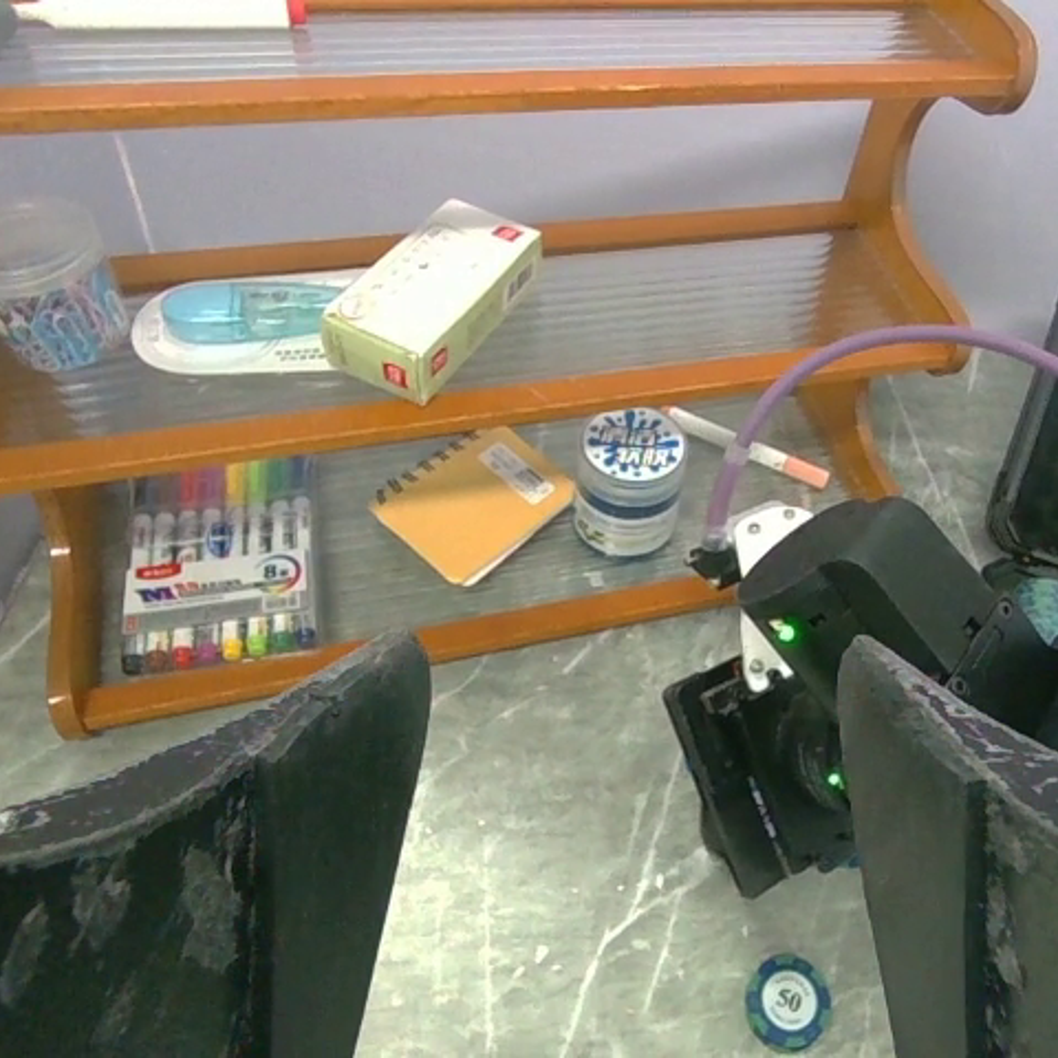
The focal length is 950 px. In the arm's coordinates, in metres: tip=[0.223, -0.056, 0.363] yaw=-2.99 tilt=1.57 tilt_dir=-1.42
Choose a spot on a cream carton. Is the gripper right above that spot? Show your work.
Cream carton: at (411, 318)
Going straight down, the gripper lands at: (556, 989)
Offset right in the image ≈ -0.091 m
Offset up in the image ≈ 0.269 m
Image right, in the arm's axes = (cos(yaw), sin(yaw)) = (cos(-2.99), sin(-2.99)) = (-0.989, -0.151)
Image up, in the arm's axes = (-sin(yaw), cos(yaw)) = (0.151, -0.989)
Move = offset right × image right + offset up × image up = -0.091 × (-0.989, -0.151) + 0.269 × (0.151, -0.989) = (0.131, -0.252) m
New position = tip + move = (0.223, -0.056) + (0.131, -0.252) = (0.354, -0.308) m
Distance to move = √(0.131² + (-0.252)²) = 0.284 m
Lined up (within 0.02 m)? 0.284 ≥ 0.02, so no
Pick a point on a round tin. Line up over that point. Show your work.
Round tin: at (631, 468)
Going straight down, the gripper lands at: (556, 989)
Offset right in the image ≈ 0.022 m
Offset up in the image ≈ 0.285 m
Image right, in the arm's axes = (cos(yaw), sin(yaw)) = (cos(-2.99), sin(-2.99)) = (-0.989, -0.151)
Image up, in the arm's axes = (-sin(yaw), cos(yaw)) = (0.151, -0.989)
Move = offset right × image right + offset up × image up = 0.022 × (-0.989, -0.151) + 0.285 × (0.151, -0.989) = (0.021, -0.285) m
New position = tip + move = (0.223, -0.056) + (0.021, -0.285) = (0.244, -0.341) m
Distance to move = √(0.021² + (-0.285)²) = 0.286 m
Lined up to begin with (within 0.02 m)? 0.286 ≥ 0.02, so no
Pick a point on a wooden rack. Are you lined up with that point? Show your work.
Wooden rack: at (710, 54)
Going straight down, the gripper lands at: (556, 989)
Offset right in the image ≈ 0.031 m
Offset up in the image ≈ 0.352 m
Image right, in the arm's axes = (cos(yaw), sin(yaw)) = (cos(-2.99), sin(-2.99)) = (-0.989, -0.151)
Image up, in the arm's axes = (-sin(yaw), cos(yaw)) = (0.151, -0.989)
Move = offset right × image right + offset up × image up = 0.031 × (-0.989, -0.151) + 0.352 × (0.151, -0.989) = (0.022, -0.353) m
New position = tip + move = (0.223, -0.056) + (0.022, -0.353) = (0.245, -0.409) m
Distance to move = √(0.022² + (-0.353)²) = 0.354 m
Lined up (within 0.02 m)? 0.354 ≥ 0.02, so no
